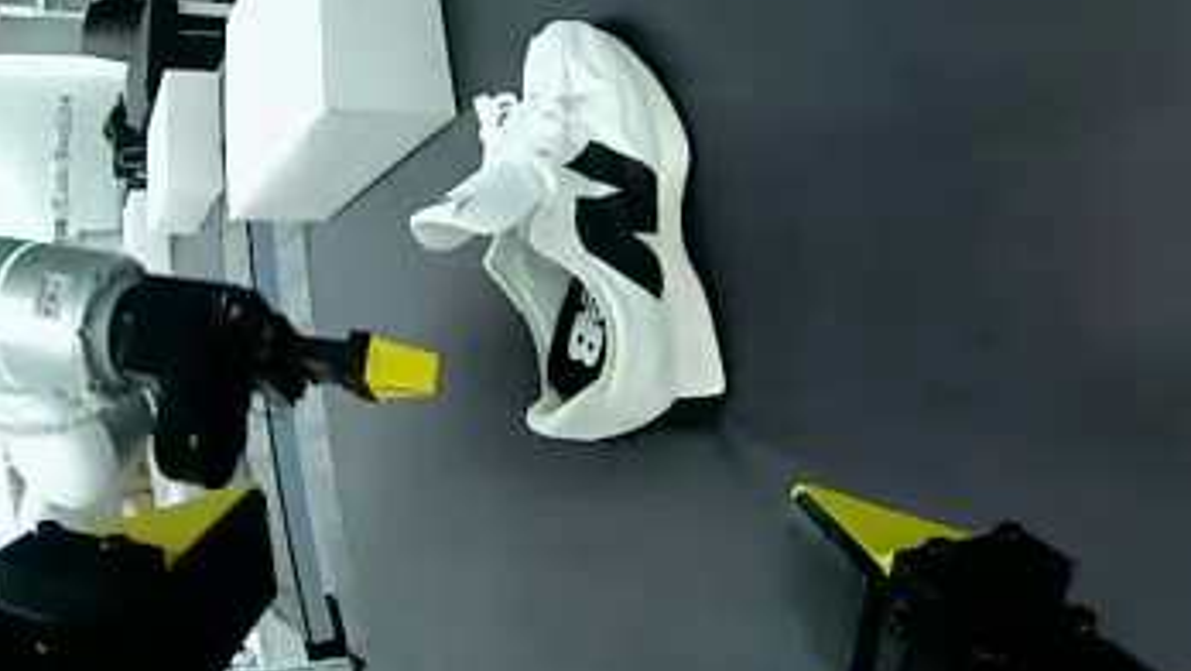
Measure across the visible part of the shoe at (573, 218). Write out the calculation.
Physical span ~ 23.6 cm
Edges: (499, 95), (681, 397)
Span in pixels = sqrt((681 - 499)**2 + (397 - 95)**2) = 353 px
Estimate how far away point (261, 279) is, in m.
1.332
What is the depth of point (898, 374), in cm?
34.4
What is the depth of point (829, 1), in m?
0.373
